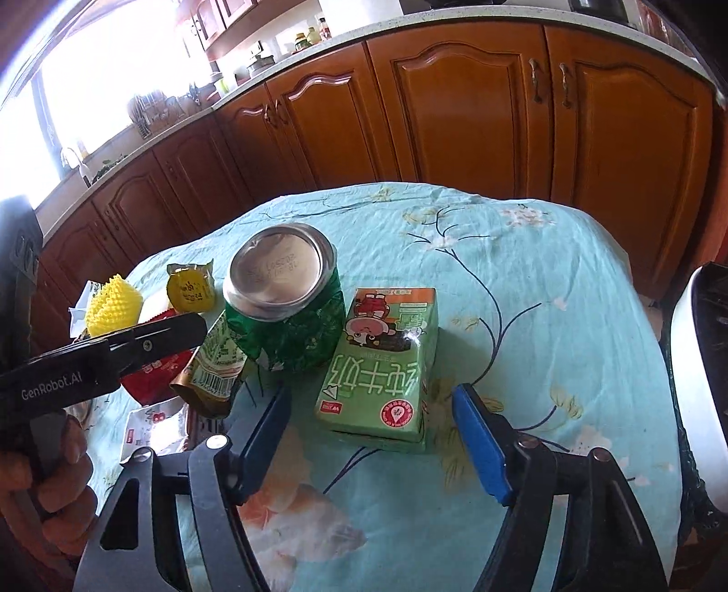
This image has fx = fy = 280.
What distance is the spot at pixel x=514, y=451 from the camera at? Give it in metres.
0.069m.

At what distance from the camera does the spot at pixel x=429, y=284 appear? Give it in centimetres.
19.8cm.

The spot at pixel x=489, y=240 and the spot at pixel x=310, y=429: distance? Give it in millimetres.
195mm.

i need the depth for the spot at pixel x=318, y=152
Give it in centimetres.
88.4cm.

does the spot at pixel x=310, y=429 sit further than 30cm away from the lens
No.

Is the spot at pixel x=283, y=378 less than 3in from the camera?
No.

